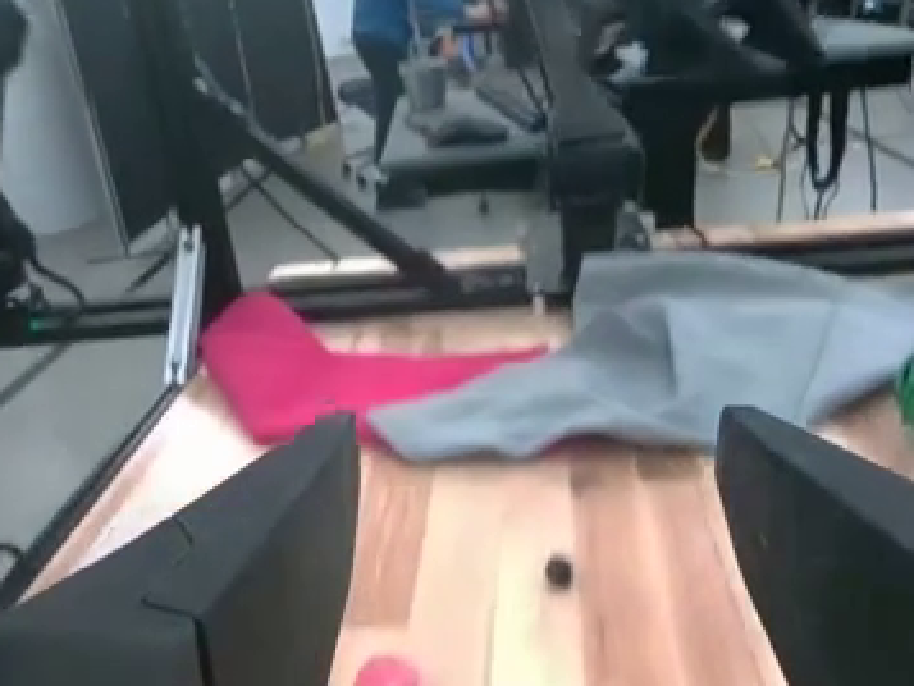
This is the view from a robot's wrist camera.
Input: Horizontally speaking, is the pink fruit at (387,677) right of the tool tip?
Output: No.
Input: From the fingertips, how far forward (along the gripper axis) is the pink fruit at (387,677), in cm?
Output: 18.7
